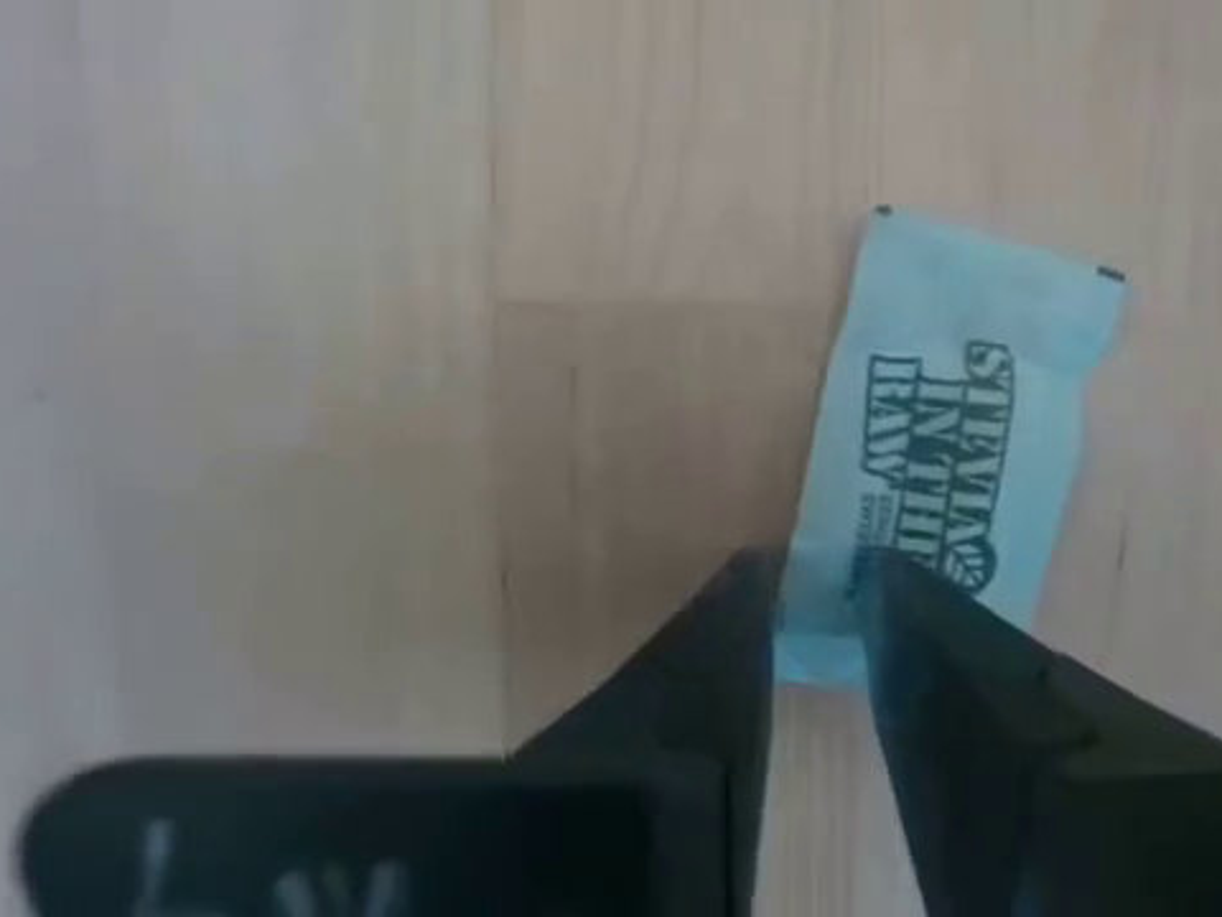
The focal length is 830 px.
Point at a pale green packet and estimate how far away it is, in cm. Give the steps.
Position in the image: (955, 485)
Endpoints: (812, 438), (1065, 506)
Size in pixels = sqrt((1065 - 812)^2 + (506 - 438)^2) = 262 px
True size: about 3.2 cm
Distance = focal length * true size / size in pixels = 830 * 3.2 / 262 = 10.1 cm
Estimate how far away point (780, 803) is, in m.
0.102
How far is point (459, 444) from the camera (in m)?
0.092
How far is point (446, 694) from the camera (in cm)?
9.6
